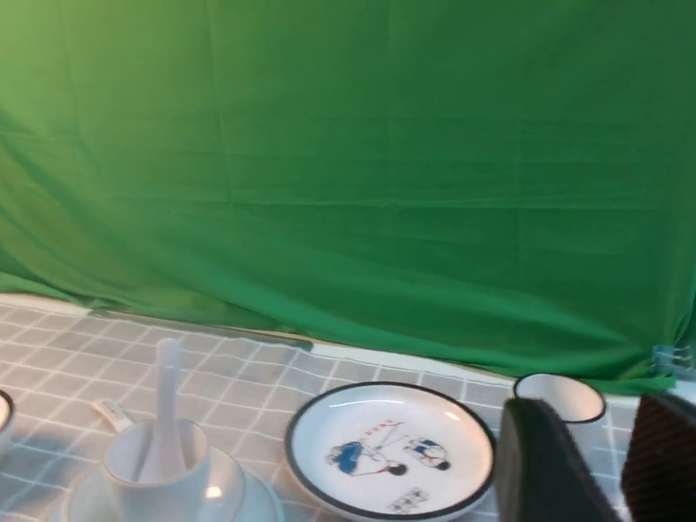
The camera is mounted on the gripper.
measured depth of the surface at (593, 71): 622 millimetres
which farther the surface at (274, 172) or the surface at (69, 296): the surface at (69, 296)
d(the surface at (593, 71), the surface at (106, 399)): 567 millimetres
farther from camera (the surface at (51, 164) vs the surface at (390, 122)): the surface at (51, 164)
the surface at (106, 399) camera range: 653 millimetres
